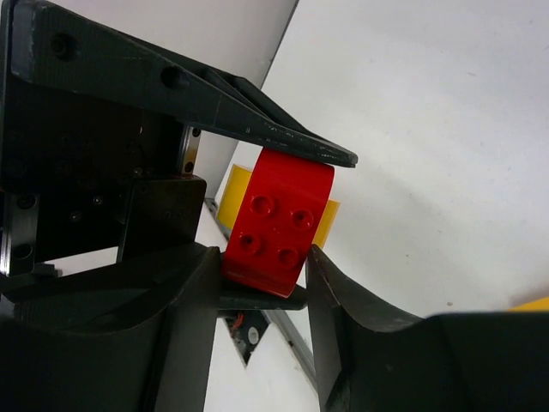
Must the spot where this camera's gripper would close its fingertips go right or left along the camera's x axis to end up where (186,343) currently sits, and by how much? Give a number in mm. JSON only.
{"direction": "left", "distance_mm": 17}

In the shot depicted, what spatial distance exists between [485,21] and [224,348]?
2.244 feet

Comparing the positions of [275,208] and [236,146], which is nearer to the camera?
[275,208]

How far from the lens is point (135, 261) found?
0.156 metres

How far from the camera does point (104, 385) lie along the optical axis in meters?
0.051

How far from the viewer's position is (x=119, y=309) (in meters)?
0.082

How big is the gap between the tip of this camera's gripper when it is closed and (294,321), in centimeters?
43.3

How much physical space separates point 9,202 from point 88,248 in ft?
0.139

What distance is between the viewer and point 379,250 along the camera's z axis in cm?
43.8

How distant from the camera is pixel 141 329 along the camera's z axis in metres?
0.063

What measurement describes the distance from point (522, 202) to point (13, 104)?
38.4 centimetres

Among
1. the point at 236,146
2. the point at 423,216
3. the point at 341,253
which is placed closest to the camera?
the point at 423,216

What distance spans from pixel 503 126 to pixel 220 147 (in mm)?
612

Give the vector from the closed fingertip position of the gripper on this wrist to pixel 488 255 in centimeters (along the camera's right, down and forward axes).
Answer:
(21.8, 2.8, 18.8)

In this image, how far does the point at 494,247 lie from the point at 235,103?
321mm

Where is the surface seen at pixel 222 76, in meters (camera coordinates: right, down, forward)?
(-0.027, -0.066, 0.169)

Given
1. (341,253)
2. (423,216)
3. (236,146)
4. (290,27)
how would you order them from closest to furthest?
(423,216), (341,253), (290,27), (236,146)

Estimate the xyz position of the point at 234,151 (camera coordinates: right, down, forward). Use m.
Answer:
(-0.093, -0.127, 0.760)

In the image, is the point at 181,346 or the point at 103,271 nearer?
the point at 181,346

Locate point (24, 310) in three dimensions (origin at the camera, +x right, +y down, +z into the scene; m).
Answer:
(-0.088, 0.036, 0.117)

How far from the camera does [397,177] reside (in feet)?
1.408

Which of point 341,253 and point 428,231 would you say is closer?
point 428,231

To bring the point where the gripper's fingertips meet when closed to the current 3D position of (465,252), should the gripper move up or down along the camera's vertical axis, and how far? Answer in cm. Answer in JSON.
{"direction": "down", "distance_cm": 2.8}

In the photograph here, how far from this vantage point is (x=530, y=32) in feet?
1.081

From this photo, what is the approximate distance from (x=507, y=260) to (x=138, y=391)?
36.2cm

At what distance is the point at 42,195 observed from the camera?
12.9 centimetres

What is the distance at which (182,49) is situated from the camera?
2.179 ft
